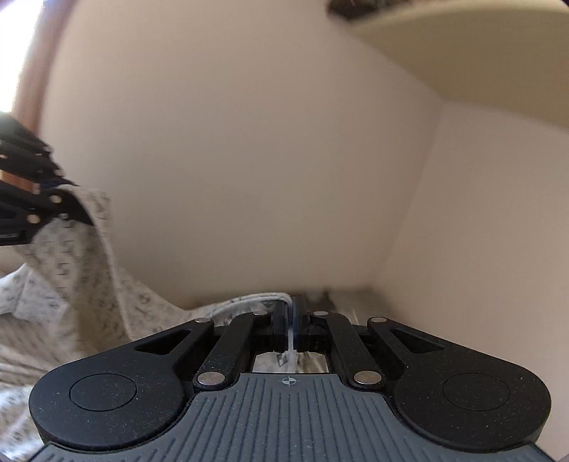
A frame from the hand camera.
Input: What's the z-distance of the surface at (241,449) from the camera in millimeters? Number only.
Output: 36
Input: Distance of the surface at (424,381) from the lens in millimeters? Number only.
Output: 52
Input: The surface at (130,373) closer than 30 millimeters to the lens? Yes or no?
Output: no
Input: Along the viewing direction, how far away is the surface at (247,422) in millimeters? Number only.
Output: 43
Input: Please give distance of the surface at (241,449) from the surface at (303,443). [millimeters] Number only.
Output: 11
